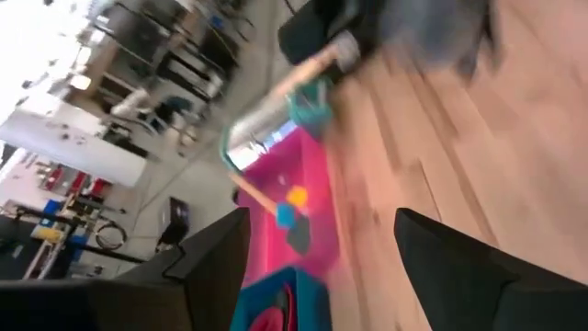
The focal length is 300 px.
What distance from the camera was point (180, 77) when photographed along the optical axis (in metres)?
4.029

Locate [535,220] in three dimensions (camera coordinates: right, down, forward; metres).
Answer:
(0.224, 0.049, 0.277)

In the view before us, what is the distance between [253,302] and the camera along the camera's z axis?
1.604 ft

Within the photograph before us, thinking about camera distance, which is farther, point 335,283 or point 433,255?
point 335,283

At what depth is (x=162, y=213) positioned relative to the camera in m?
3.362

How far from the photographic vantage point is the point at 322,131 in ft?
1.890

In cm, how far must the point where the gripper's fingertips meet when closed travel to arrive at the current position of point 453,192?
29.5

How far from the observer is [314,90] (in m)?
0.586

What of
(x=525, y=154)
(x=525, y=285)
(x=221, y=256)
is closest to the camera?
(x=525, y=285)

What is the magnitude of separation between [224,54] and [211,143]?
138.3cm

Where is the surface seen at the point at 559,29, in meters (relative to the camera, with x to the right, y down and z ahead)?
(0.301, -0.158, 0.337)

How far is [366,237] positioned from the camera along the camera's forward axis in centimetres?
41.1

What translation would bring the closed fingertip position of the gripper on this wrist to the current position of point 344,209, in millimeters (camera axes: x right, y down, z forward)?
(65, 45, 355)

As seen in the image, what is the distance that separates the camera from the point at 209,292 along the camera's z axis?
70mm

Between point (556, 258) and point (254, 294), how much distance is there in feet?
1.252

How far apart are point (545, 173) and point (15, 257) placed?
3.243m

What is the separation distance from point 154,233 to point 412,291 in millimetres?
3794

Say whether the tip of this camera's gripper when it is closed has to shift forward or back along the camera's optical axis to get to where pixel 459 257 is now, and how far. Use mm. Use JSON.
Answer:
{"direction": "back", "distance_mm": 39}

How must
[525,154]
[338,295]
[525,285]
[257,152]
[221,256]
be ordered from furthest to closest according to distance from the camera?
[257,152] → [338,295] → [525,154] → [221,256] → [525,285]

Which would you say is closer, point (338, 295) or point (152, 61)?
point (338, 295)

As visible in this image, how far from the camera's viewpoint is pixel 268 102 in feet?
2.089

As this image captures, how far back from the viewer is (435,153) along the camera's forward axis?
0.388 metres

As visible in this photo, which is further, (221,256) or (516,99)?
(516,99)

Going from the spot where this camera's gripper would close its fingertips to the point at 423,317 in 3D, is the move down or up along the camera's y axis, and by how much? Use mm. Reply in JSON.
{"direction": "down", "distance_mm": 139}

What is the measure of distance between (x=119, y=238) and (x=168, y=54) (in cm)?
238.3

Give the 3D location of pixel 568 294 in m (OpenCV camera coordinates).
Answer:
(0.042, 0.020, 0.046)

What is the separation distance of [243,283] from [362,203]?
26.4cm
